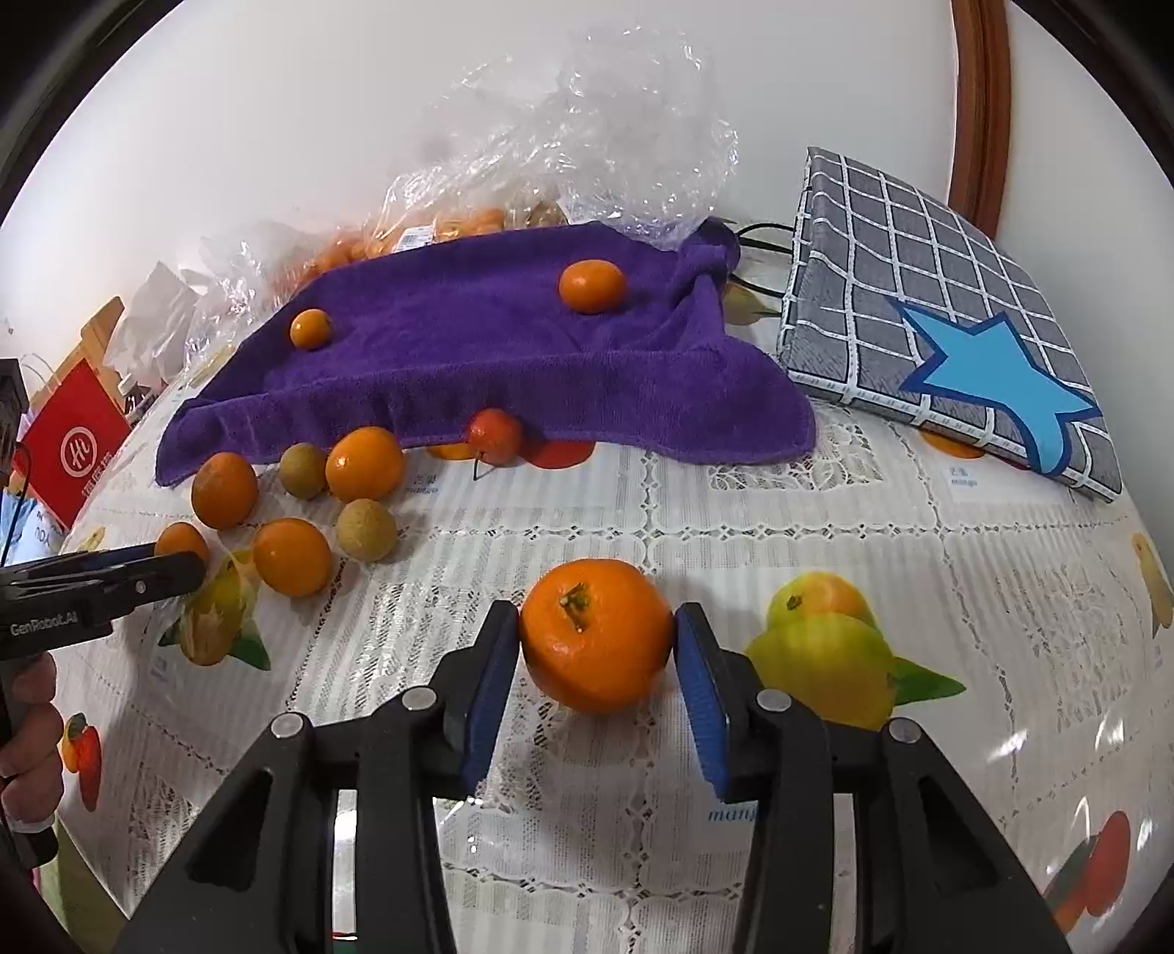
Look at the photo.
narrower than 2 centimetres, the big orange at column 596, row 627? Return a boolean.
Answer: false
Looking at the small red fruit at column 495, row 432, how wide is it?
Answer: 2.4 centimetres
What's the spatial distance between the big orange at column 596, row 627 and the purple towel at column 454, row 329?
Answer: 24.0 centimetres
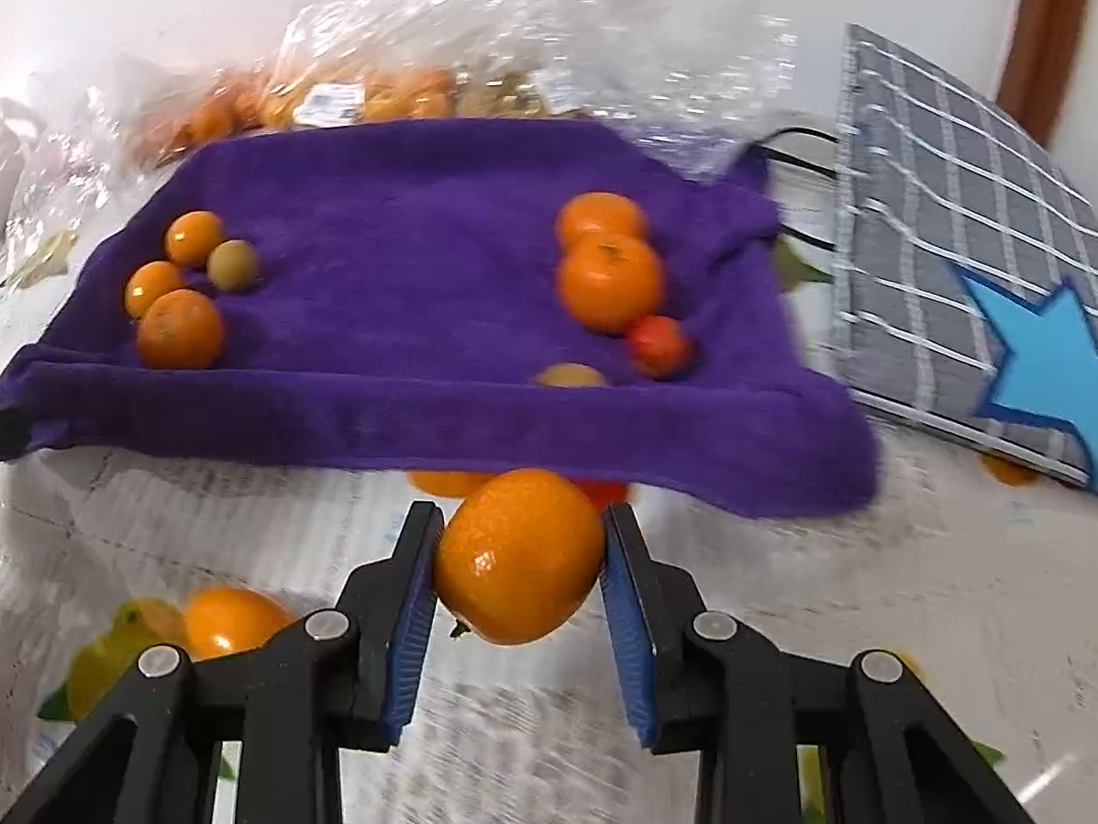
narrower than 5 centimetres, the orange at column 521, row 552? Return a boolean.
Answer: true
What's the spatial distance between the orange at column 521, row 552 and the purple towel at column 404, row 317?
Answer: 16.3 centimetres
